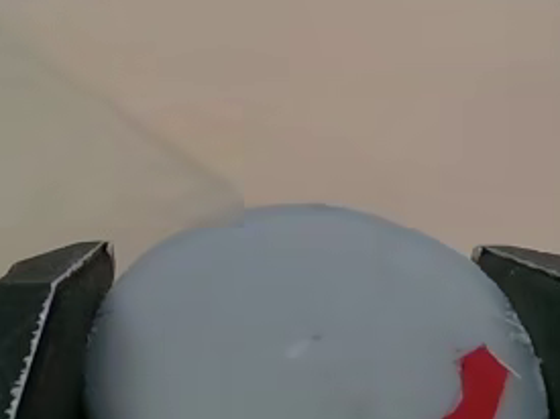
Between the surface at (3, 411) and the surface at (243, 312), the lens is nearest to the surface at (3, 411).
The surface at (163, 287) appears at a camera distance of 85 mm.
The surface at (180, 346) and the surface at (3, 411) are 21 mm apart.
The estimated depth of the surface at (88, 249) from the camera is 90 mm.
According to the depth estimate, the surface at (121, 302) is 84 mm from the camera.
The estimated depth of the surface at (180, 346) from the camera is 79 mm.
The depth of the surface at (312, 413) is 73 mm.
